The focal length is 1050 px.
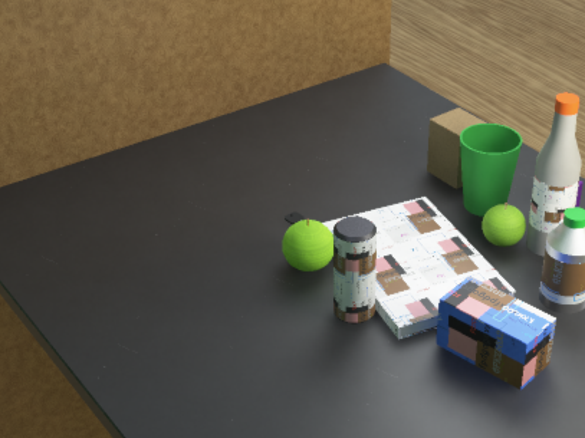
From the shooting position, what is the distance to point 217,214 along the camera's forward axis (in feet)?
5.047

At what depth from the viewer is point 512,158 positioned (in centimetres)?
145.7

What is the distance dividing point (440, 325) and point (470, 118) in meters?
0.426

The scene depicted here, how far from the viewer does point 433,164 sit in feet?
5.262

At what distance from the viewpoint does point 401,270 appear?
54.35 inches

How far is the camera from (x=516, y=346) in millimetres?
1185

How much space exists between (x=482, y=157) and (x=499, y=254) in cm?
13.9

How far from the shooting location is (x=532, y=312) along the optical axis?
3.994 feet

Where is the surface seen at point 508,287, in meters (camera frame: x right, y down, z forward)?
(0.280, 0.089, 1.343)

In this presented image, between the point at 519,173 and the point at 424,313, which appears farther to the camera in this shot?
the point at 519,173

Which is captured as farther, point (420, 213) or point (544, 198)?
point (420, 213)

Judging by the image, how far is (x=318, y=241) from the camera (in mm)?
1379

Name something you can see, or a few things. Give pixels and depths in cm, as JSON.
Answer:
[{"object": "box", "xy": [495, 332], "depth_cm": 120.0}, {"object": "bottle", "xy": [568, 263], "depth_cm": 128.2}, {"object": "cup", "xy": [487, 168], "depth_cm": 145.8}]

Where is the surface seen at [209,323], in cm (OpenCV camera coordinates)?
(-10.4, 13.2, 133.4)

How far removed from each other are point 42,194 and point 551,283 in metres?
0.762

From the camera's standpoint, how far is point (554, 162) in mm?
1351

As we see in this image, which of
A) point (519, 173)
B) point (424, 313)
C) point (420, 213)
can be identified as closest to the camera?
point (424, 313)

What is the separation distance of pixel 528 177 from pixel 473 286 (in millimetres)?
398
